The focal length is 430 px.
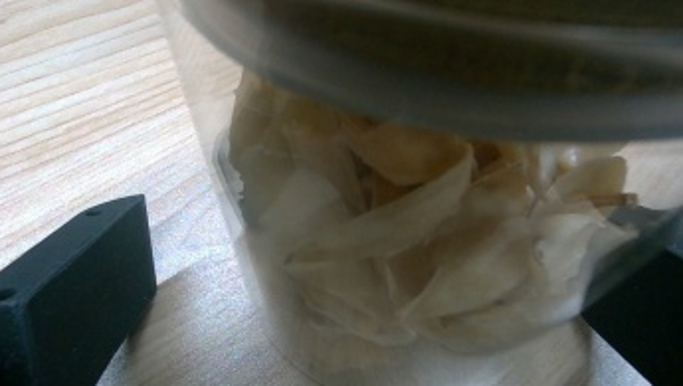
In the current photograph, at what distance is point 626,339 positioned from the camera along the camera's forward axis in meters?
0.085

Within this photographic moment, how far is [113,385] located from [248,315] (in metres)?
0.040

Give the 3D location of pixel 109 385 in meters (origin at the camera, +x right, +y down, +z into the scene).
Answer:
(-0.058, 0.048, 0.105)

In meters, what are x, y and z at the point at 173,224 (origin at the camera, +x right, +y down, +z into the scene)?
(-0.052, 0.010, 0.130)

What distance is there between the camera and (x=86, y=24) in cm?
17.0

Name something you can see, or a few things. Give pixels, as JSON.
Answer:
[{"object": "jar", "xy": [414, 240]}]

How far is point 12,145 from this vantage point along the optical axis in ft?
0.440

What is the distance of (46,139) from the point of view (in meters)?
0.137

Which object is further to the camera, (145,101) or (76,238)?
(145,101)

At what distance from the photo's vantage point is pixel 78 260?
6.4 cm

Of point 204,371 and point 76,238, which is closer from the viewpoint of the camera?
point 76,238

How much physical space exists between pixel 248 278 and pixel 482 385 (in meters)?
0.058

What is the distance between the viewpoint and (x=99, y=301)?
0.071 m

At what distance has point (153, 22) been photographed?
0.175 m

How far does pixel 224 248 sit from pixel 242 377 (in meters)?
0.033

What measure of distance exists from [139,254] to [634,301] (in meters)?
0.095

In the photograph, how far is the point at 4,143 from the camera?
5.28 inches

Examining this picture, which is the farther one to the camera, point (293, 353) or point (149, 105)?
point (149, 105)
